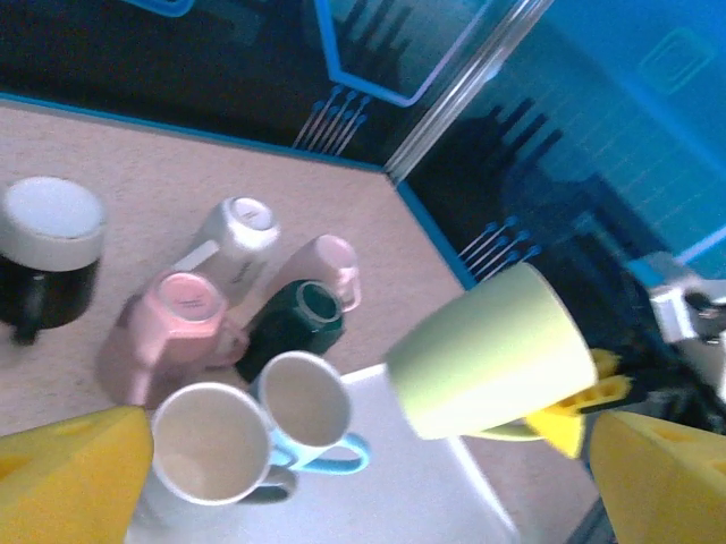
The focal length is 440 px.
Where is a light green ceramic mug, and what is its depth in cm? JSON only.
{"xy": [503, 351], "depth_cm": 23.2}
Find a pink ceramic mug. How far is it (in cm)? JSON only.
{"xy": [165, 339], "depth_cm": 31.7}
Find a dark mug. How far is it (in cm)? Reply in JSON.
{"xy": [51, 215], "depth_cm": 32.0}
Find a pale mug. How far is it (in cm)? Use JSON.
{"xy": [301, 391], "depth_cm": 37.5}
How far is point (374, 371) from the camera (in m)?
0.556
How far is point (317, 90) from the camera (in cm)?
74.3
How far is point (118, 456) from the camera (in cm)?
8.3
